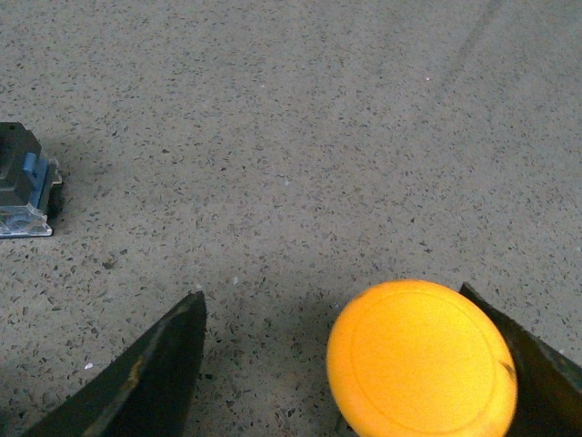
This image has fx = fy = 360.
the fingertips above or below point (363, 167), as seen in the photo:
below
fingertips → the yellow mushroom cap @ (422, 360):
3.5 centimetres
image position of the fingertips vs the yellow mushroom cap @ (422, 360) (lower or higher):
higher
